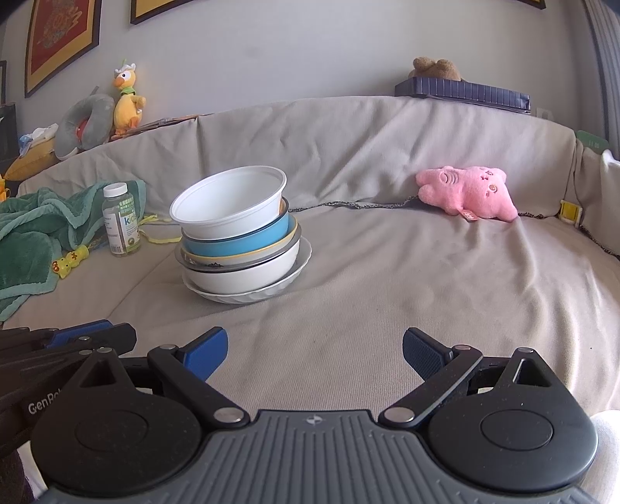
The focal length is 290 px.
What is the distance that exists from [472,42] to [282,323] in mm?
1061

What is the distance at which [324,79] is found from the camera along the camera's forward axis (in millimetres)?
800

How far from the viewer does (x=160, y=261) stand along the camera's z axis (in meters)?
0.556

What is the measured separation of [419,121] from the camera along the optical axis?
0.621m

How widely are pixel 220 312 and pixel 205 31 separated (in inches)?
39.21

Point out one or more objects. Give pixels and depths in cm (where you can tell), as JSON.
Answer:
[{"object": "pink plush toy", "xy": [469, 193], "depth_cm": 56.7}, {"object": "white-capped supplement bottle", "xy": [119, 221], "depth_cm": 52.8}, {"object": "green blanket", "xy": [39, 232]}]

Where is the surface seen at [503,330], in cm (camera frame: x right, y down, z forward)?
(21.8, 8.0, 27.7)

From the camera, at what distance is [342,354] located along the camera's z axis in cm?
28.3

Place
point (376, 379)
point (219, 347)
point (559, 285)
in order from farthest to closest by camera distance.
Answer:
point (559, 285), point (376, 379), point (219, 347)

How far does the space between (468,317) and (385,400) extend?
0.151 metres

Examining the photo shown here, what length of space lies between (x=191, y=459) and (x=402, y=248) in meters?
0.452

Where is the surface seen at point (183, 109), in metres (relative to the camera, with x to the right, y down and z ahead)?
(-0.476, -0.552, 0.867)

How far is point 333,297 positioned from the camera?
0.361 meters

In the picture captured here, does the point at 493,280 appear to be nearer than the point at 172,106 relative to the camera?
Yes

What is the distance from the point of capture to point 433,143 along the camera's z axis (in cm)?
63.3

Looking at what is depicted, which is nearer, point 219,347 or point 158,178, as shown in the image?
point 219,347

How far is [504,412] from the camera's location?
5.0 cm

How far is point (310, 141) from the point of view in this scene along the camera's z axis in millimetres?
664
